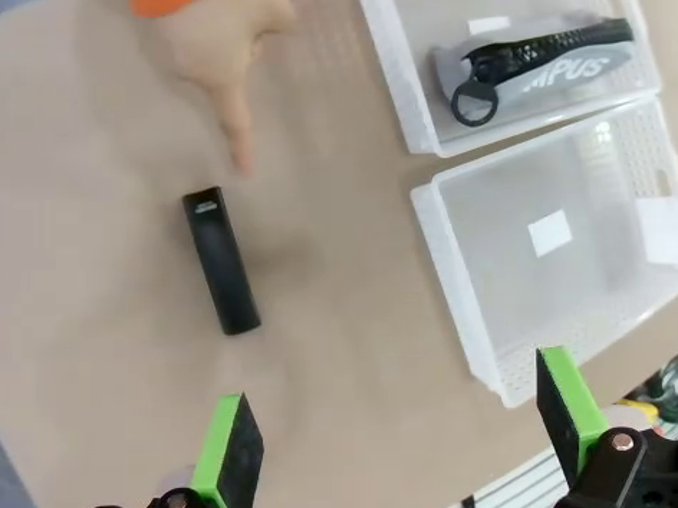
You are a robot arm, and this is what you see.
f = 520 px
In camera coordinates, the spot at pixel (x=104, y=401) has a depth of 40.5 centimetres.
The depth of the stapler at pixel (x=220, y=259) is 38.0 centimetres.
The spot at pixel (x=677, y=312) is at a depth of 57.6 centimetres.
